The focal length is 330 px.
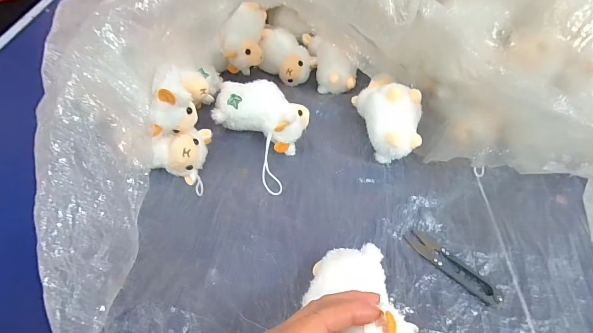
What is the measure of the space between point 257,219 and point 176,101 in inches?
6.03

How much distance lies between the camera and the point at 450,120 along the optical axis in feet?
1.40

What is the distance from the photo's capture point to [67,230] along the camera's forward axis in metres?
0.27

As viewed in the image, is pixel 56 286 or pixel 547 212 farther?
pixel 547 212

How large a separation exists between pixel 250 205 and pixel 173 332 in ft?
0.48

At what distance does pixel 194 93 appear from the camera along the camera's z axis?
406 millimetres

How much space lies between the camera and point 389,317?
0.21 metres

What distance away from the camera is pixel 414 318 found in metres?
0.31

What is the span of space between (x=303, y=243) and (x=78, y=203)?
0.21 m

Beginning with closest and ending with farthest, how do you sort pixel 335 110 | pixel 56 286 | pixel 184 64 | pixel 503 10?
pixel 56 286, pixel 503 10, pixel 184 64, pixel 335 110

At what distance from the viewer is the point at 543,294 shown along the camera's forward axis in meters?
0.32

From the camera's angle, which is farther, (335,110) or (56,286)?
(335,110)

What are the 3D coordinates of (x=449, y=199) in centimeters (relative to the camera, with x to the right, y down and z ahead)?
(18.1, 3.9, 38.9)

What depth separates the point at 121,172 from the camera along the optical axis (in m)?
0.29

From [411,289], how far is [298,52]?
35.9 centimetres

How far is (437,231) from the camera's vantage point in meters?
0.37

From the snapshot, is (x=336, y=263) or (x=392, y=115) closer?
(x=336, y=263)

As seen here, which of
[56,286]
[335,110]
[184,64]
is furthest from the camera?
[335,110]

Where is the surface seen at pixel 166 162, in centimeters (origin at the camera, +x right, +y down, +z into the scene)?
(-15.0, -0.5, 38.2)

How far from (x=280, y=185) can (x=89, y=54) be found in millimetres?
229

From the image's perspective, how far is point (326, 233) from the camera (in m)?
0.36

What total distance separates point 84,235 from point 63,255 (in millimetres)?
24

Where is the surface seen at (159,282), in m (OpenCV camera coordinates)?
(-0.130, 0.110, 0.311)
